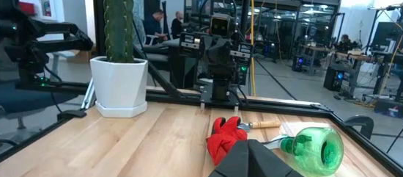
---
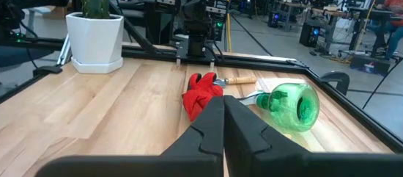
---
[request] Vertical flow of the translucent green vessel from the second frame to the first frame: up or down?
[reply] down
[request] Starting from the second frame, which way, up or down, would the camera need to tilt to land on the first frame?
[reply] up
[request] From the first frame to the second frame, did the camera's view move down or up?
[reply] down
